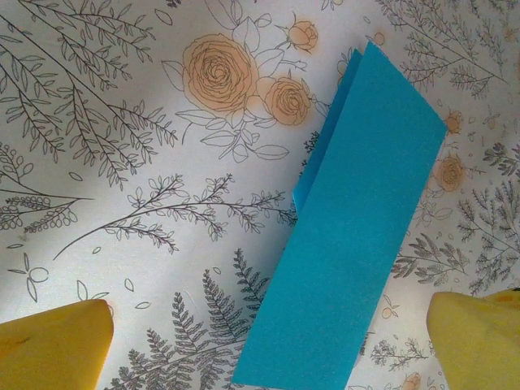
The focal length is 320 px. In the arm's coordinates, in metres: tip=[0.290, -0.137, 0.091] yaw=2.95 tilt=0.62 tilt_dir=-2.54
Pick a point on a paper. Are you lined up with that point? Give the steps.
Paper: at (357, 236)
Spot straight below the gripper: (200, 260)
Error right in the image ≈ 0.091 m
Error up in the image ≈ 0.007 m
Image right, in the arm's axes = (cos(yaw), sin(yaw)) = (cos(2.95), sin(2.95)) = (-0.982, 0.190)
Image up, in the arm's axes = (-sin(yaw), cos(yaw)) = (-0.190, -0.982)
Move = error right × image right + error up × image up = 0.091 × (-0.982, 0.190) + 0.007 × (-0.190, -0.982) = (-0.091, 0.010) m
New position = tip + move = (0.290, -0.137) + (-0.091, 0.010) = (0.199, -0.127) m
Length of the move = √((-0.091)² + 0.010²) = 0.092 m
Lined up (within 0.02 m)? 0.092 ≥ 0.02, so no
